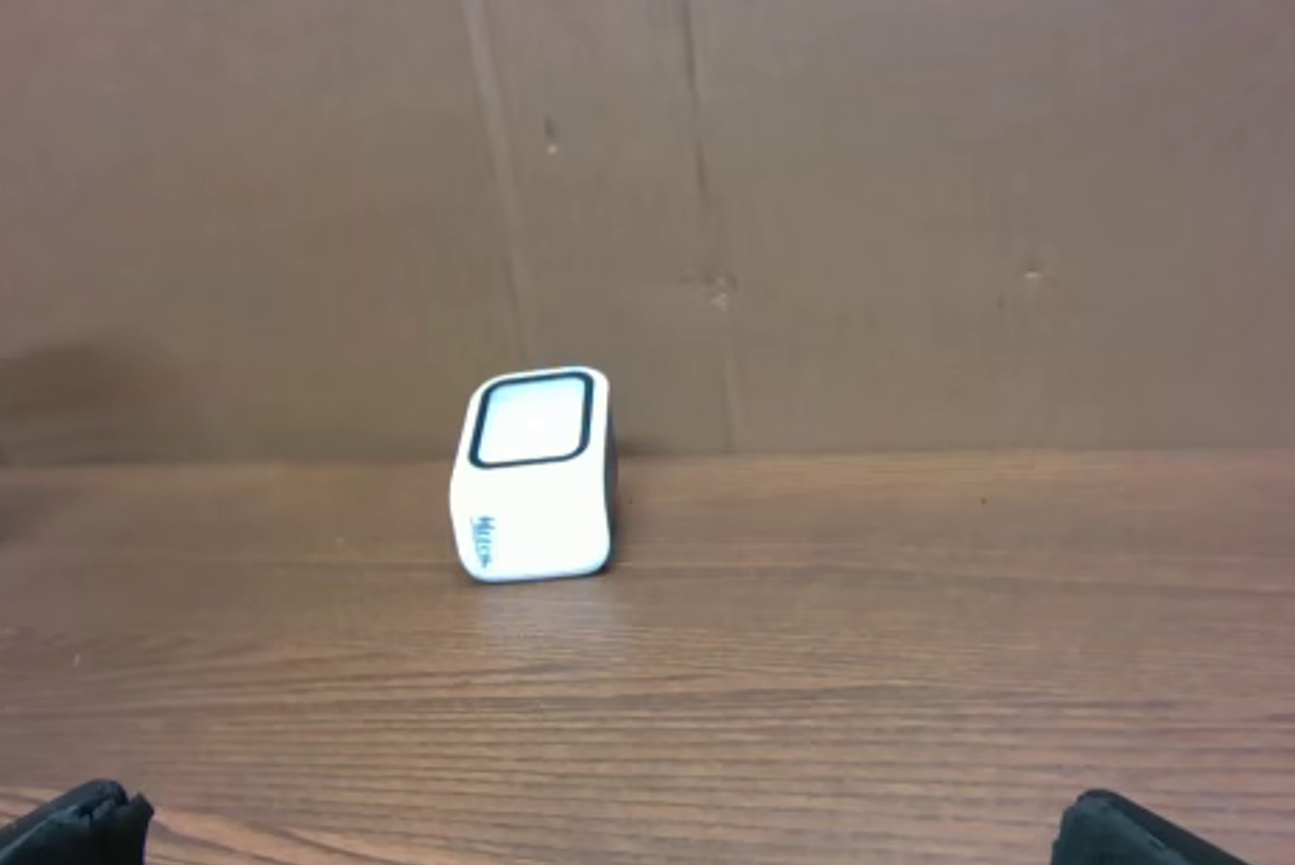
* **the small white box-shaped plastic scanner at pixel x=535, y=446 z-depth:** 529 mm
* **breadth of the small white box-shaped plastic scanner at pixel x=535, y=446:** 92 mm
